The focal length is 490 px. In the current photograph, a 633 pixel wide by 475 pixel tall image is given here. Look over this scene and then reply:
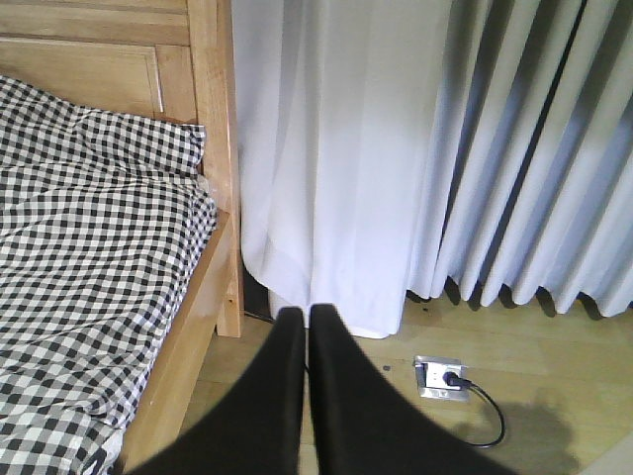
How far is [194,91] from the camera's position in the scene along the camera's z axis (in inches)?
36.57

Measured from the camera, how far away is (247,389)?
0.264 ft

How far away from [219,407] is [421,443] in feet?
0.100

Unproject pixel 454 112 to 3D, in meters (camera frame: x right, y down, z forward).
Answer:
(0.331, -0.232, 1.093)

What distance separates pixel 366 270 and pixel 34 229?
27.94 inches

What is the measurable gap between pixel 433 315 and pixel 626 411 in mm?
499

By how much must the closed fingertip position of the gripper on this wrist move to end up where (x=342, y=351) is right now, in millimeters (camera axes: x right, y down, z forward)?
(7, -4, -28)

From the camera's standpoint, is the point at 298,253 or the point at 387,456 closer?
the point at 387,456

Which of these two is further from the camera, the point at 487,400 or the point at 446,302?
the point at 446,302

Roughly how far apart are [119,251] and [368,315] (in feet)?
2.273

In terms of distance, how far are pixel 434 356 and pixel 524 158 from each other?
0.550m

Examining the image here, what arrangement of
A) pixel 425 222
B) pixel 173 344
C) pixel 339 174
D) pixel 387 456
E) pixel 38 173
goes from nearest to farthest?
pixel 387 456
pixel 173 344
pixel 38 173
pixel 339 174
pixel 425 222

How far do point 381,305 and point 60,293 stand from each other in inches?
30.21

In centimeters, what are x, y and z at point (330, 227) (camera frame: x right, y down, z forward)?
(5.7, 2.4, 110.1)

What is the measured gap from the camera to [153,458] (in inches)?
2.38

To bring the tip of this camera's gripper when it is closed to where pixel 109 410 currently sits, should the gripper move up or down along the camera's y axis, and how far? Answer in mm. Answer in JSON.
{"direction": "down", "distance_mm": 184}

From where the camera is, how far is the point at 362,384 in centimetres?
8.2

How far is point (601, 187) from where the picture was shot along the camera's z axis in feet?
3.966

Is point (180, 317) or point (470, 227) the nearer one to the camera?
point (180, 317)

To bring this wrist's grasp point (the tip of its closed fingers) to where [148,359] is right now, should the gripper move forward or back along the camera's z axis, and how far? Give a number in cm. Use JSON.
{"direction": "forward", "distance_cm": 51.2}

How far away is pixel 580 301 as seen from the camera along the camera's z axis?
4.865 feet

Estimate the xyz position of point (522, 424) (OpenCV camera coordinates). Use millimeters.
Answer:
(500, 479, 1138)

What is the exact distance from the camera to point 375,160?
1.055 m

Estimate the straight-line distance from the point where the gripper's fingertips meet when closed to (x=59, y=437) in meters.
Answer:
0.460

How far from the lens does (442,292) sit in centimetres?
148.8

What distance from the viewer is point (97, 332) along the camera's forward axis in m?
0.613

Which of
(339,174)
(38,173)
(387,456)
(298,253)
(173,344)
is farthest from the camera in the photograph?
(298,253)
